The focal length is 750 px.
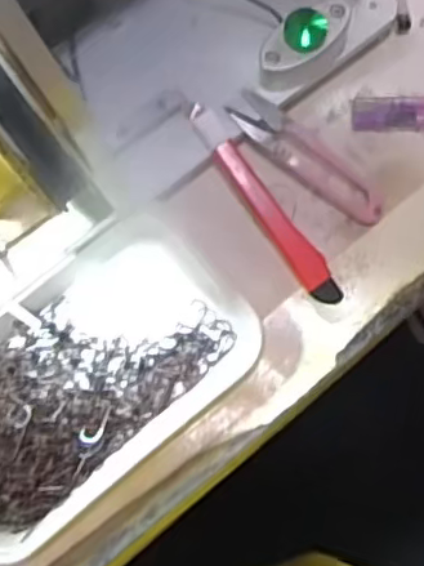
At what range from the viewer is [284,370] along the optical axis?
405 mm

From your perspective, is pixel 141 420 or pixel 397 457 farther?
pixel 397 457

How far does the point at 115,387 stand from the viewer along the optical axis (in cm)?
40.2

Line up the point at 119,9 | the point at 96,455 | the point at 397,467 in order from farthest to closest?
the point at 397,467, the point at 119,9, the point at 96,455

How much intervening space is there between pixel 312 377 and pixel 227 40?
0.651 ft

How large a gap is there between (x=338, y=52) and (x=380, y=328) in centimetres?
15.7

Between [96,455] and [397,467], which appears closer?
[96,455]

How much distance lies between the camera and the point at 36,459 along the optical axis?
1.267ft

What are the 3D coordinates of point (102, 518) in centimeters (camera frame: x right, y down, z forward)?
(-5.4, 11.7, 39.2)

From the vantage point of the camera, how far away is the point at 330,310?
0.406m

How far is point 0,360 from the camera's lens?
40.7 centimetres

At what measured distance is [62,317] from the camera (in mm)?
412

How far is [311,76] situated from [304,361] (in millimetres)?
160

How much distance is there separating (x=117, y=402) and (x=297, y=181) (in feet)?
0.514

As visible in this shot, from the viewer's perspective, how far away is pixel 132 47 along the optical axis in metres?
0.429

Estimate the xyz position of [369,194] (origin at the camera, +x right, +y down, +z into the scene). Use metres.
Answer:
(0.087, -0.049, 0.408)

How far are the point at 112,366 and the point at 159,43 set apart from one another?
0.187 meters

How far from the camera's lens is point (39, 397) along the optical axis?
398 millimetres

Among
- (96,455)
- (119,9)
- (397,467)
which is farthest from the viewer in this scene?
(397,467)

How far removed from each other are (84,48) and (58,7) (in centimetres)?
2.8

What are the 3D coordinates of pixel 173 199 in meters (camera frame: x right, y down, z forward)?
(-0.021, -0.047, 0.415)

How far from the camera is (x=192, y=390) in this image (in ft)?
1.313
